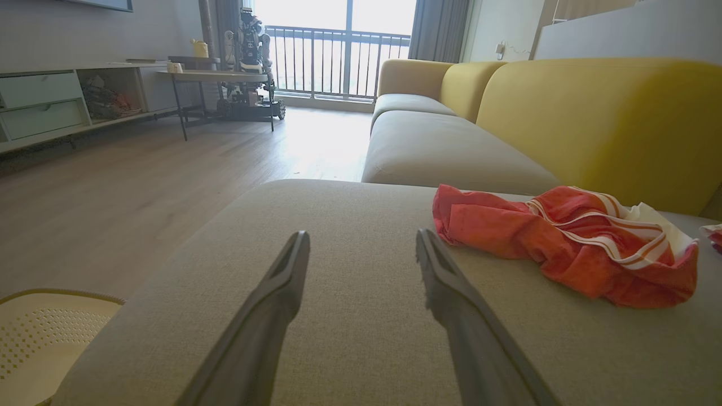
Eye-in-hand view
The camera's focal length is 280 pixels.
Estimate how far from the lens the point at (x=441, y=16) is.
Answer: 3.29 m
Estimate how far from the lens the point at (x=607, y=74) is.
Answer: 0.72 m
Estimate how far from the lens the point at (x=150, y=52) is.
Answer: 2.47 m
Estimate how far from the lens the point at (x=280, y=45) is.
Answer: 3.79 m
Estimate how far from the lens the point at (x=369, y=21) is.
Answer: 3.58 m
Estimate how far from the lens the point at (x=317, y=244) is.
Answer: 0.35 m
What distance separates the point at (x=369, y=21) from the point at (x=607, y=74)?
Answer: 3.63 m
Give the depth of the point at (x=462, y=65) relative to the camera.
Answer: 2.23 m
